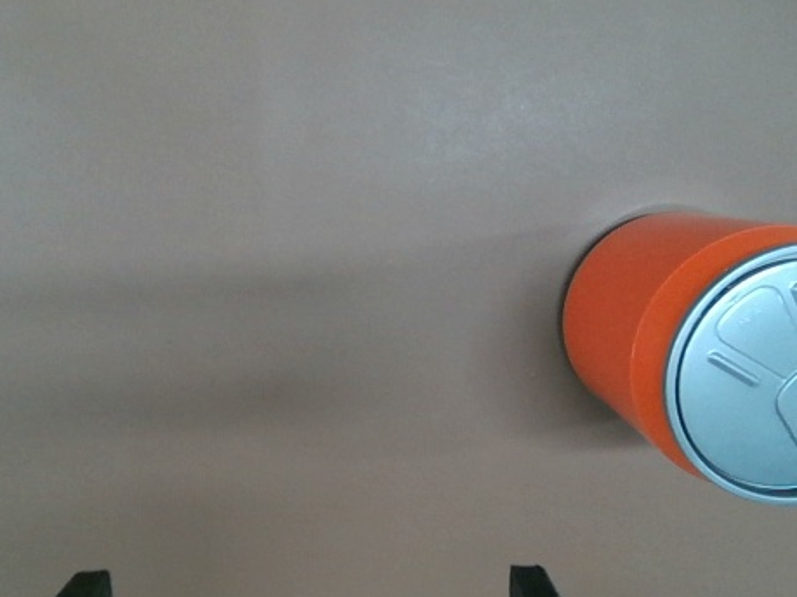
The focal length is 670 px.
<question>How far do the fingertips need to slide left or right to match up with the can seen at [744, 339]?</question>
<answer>Right: 9.6 in.</answer>
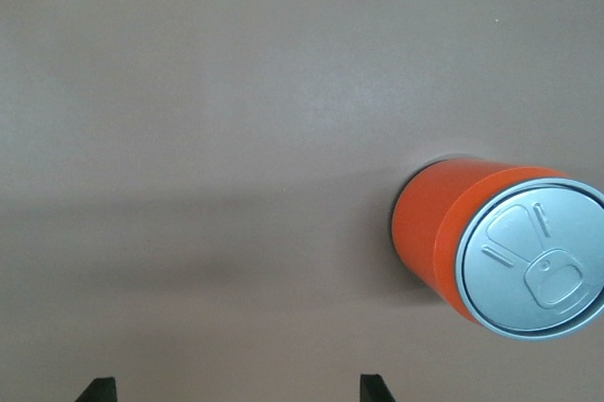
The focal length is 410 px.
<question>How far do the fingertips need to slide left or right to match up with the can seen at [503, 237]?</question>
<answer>Right: 9.5 in.</answer>
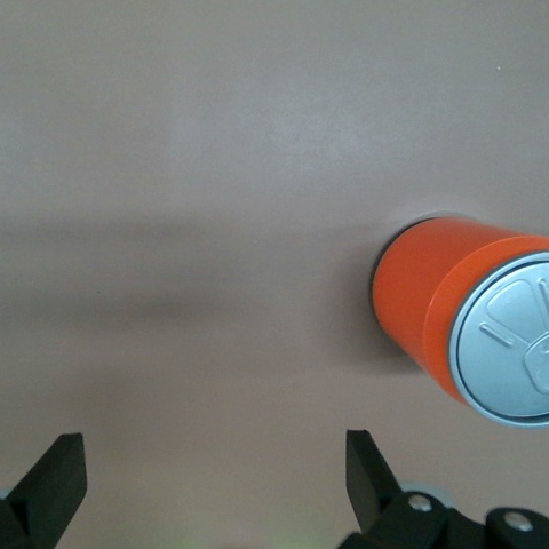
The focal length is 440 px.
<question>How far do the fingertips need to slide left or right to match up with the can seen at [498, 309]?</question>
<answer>Right: 9.1 in.</answer>
